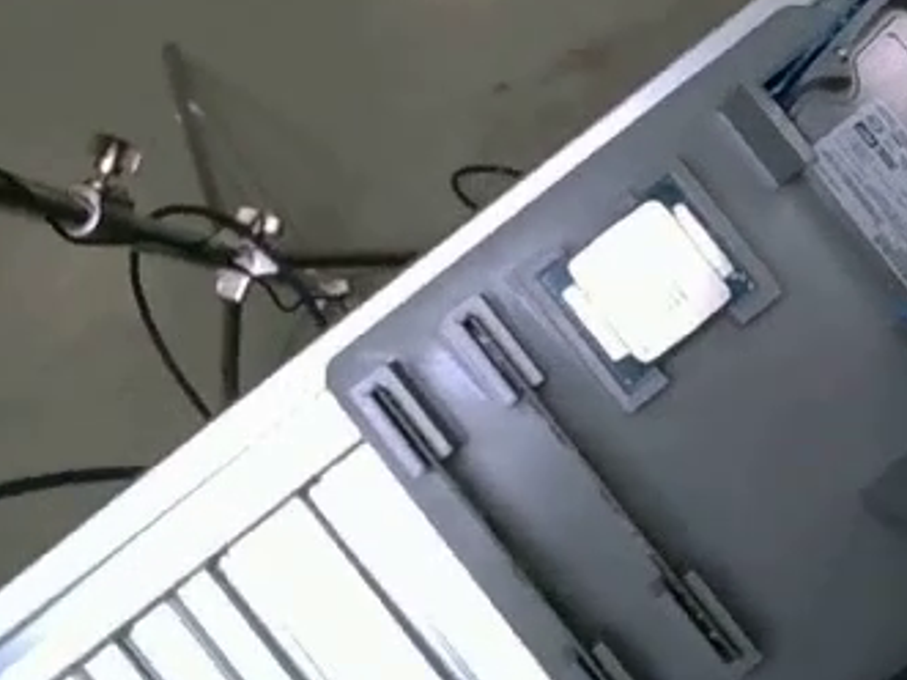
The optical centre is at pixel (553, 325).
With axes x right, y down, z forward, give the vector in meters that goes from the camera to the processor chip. [0.029, -0.014, 0.345]
